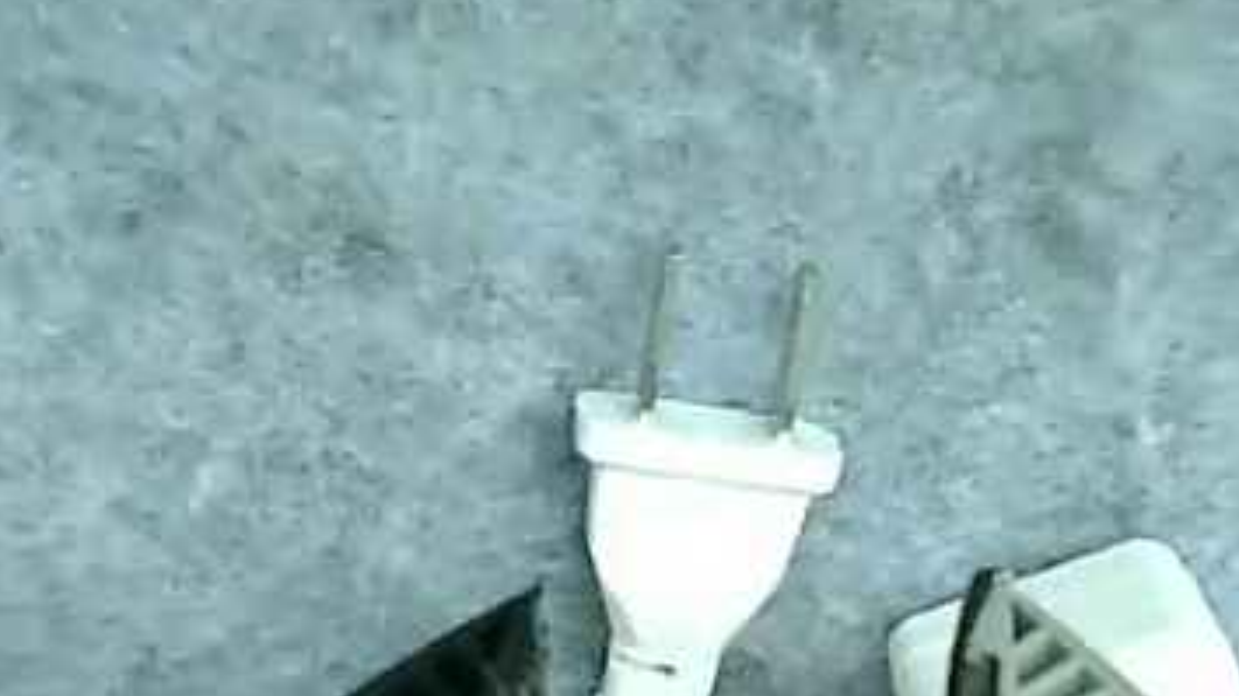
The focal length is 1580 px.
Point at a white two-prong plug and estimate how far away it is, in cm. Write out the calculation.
Location: (701, 491)
Edges: (590, 533), (804, 522)
Span in the image = √((804 - 590)² + (533 - 522)²) = 214 px
Physical span ≈ 1.9 cm
Depth = focal length × physical span / span in the image = 1580 × 1.9 / 214 = 14.0 cm
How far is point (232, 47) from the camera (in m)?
0.136
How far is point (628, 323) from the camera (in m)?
0.146
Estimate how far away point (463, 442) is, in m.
0.149
